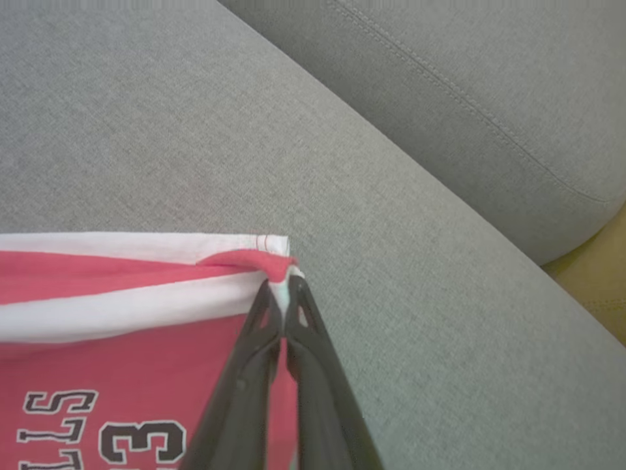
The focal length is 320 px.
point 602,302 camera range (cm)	37
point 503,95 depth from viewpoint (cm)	33
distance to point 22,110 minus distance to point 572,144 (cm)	-16
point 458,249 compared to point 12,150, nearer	point 12,150
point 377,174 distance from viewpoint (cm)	23
